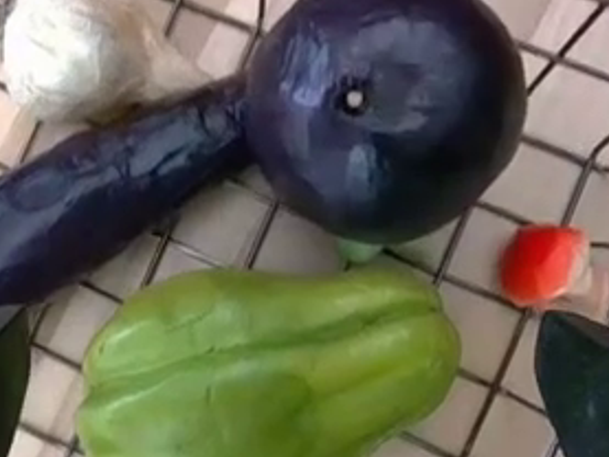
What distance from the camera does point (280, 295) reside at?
0.604 feet

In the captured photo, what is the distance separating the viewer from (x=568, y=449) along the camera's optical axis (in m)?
0.105

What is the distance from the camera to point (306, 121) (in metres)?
0.165

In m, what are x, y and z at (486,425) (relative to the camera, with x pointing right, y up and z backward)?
(0.056, -0.062, -0.232)

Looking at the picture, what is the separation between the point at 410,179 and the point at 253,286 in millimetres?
49

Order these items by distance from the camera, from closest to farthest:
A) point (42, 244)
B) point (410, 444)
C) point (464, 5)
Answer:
point (464, 5)
point (42, 244)
point (410, 444)

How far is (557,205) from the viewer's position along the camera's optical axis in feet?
0.770

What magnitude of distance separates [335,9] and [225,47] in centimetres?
8.3

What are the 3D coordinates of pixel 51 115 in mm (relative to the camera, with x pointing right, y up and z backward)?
(-76, 34, -206)

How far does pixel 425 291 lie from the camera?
0.195 metres

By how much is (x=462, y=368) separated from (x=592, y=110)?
9.2 centimetres

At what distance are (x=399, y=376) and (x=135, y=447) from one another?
6.9cm

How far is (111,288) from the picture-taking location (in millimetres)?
234

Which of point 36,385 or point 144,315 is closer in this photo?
point 144,315

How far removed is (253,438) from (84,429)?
4.5cm

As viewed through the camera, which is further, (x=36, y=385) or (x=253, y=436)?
(x=36, y=385)

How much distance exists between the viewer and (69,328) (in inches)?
9.20

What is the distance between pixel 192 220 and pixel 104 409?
77 millimetres

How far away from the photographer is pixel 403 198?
16.9cm

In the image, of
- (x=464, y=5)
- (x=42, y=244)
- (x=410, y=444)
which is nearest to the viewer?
(x=464, y=5)

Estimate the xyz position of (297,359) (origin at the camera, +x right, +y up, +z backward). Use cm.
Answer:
(-0.2, -3.2, -17.8)

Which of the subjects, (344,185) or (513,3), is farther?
(513,3)

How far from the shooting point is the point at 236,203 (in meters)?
0.235
